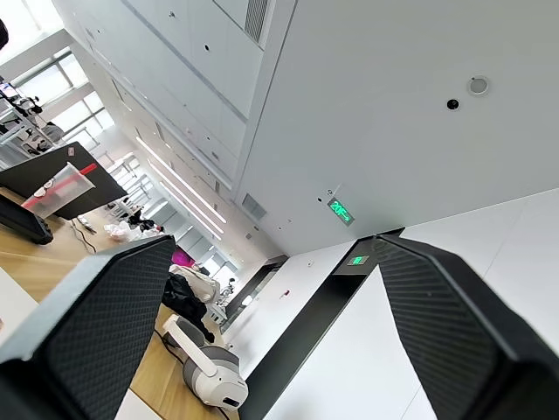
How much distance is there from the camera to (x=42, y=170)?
740mm

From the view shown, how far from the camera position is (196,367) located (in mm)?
578

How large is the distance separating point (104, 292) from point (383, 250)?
0.084 meters

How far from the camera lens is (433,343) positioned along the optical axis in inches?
2.66

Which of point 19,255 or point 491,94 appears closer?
point 19,255

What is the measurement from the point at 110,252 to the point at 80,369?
2.8cm

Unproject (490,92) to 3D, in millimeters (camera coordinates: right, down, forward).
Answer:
(1021, -642, 1263)

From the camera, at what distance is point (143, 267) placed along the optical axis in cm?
8.0

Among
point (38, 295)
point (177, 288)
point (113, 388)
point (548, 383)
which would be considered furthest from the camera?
point (177, 288)

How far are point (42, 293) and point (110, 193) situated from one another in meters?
0.559

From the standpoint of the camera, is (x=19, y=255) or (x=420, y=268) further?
(x=19, y=255)

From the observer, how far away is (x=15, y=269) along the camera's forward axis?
43.7 cm

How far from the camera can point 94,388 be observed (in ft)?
0.197

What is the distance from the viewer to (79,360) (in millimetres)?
56

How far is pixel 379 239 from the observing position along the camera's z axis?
0.096 meters

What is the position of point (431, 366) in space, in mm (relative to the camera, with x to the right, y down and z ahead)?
(40, 36, 68)

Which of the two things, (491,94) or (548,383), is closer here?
(548,383)

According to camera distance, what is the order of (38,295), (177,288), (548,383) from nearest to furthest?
1. (548,383)
2. (38,295)
3. (177,288)

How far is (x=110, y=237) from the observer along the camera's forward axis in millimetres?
1340

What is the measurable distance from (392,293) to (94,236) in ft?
4.099

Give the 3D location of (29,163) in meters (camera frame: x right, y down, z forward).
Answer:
(-0.677, -0.173, 0.718)

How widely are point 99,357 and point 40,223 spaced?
0.748 meters
